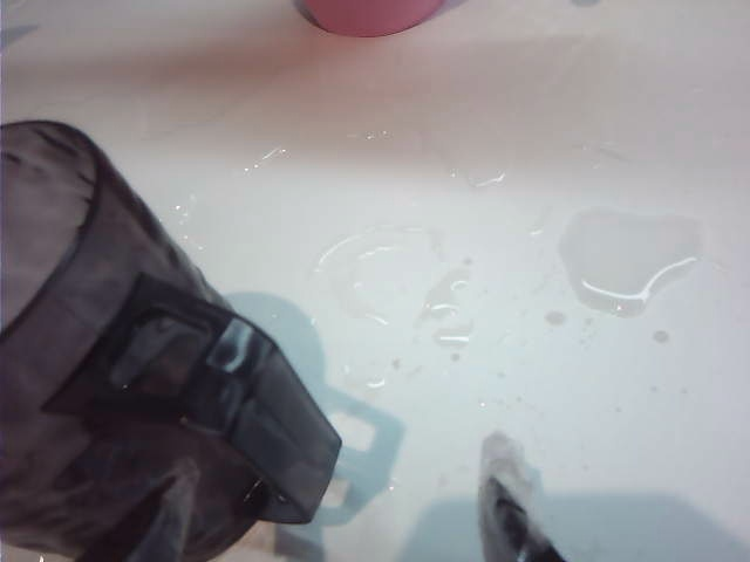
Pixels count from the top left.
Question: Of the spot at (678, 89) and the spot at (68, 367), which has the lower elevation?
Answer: spot at (678, 89)

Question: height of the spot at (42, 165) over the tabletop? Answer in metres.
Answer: 0.09

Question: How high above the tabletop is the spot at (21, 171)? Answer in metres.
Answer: 0.09

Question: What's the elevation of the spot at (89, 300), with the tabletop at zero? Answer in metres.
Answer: 0.09

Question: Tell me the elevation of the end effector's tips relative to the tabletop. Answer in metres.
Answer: 0.06

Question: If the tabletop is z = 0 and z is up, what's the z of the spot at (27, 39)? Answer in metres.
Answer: 0.00

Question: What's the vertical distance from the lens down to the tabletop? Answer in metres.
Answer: 0.15

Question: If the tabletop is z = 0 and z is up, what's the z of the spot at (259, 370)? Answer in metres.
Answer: 0.08

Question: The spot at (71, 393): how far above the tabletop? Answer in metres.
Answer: 0.08

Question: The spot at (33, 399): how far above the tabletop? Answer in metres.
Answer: 0.09

